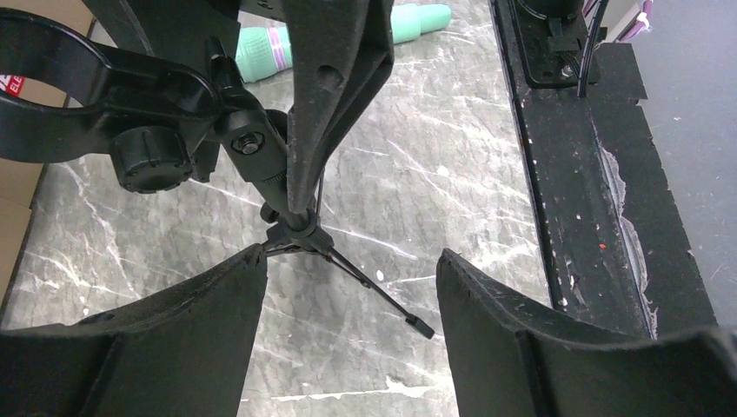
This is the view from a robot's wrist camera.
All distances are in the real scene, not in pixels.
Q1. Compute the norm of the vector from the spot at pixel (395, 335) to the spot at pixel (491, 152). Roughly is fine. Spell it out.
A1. seven inches

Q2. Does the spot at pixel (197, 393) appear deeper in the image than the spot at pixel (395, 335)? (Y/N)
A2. N

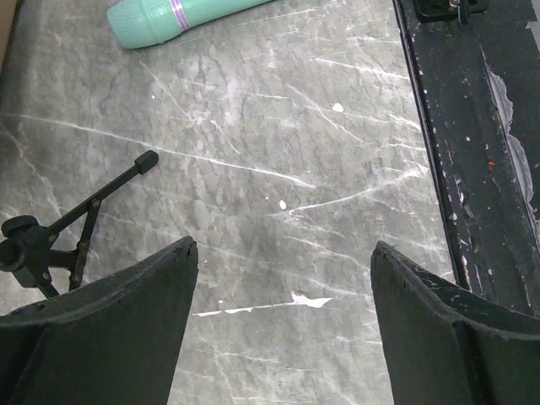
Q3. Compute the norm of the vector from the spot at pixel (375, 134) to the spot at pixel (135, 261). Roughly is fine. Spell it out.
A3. ten inches

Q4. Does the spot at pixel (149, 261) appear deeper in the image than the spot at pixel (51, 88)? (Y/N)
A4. N

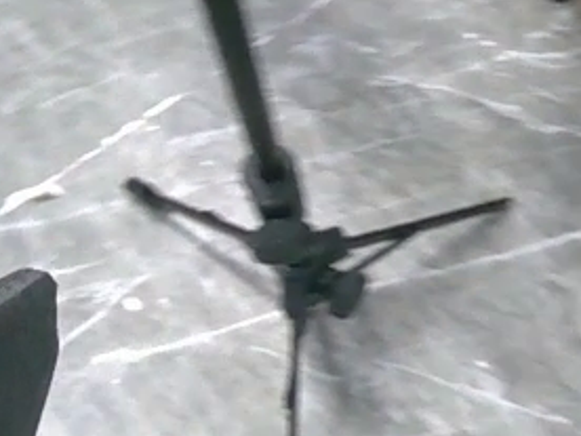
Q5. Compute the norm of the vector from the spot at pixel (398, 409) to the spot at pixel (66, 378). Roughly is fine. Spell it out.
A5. six inches

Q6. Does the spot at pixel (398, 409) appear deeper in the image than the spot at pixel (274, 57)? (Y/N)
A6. N

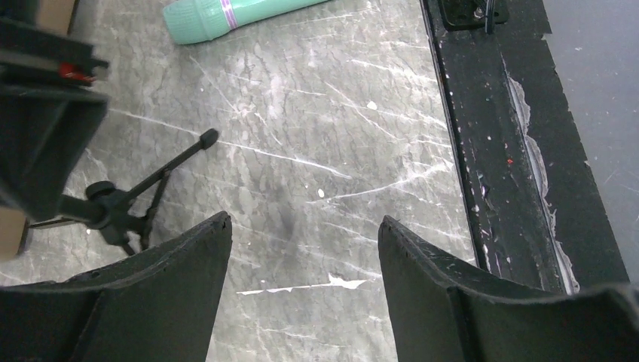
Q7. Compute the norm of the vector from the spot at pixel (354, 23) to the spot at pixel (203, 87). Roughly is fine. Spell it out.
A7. seven inches

